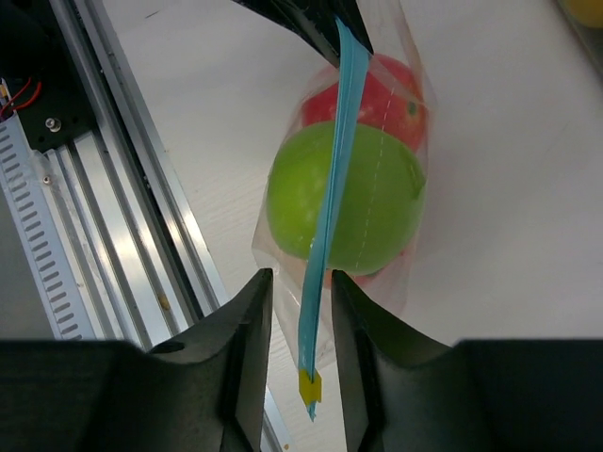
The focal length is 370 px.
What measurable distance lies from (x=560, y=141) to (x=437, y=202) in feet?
0.362

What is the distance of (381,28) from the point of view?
328 millimetres

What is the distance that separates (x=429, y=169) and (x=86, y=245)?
32.1 centimetres

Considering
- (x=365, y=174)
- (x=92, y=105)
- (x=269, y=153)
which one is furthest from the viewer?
(x=92, y=105)

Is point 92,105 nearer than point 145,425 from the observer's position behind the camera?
No

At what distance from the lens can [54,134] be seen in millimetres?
358

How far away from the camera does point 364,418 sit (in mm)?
67

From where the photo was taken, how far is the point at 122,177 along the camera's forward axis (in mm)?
352

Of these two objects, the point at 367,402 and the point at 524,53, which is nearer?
the point at 367,402

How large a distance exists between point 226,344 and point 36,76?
1.380 ft

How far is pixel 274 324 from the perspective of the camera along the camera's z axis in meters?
0.320

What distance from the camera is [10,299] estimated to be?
35.8 cm

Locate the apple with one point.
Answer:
(347,199)

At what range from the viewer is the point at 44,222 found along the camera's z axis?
35.8cm

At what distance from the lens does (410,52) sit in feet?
1.059

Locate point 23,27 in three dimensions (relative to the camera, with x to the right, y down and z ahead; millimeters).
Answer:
(-256, -183, 331)

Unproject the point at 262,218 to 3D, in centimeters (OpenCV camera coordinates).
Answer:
(-3.8, -1.0, 32.8)

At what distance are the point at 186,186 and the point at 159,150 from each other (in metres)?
0.046
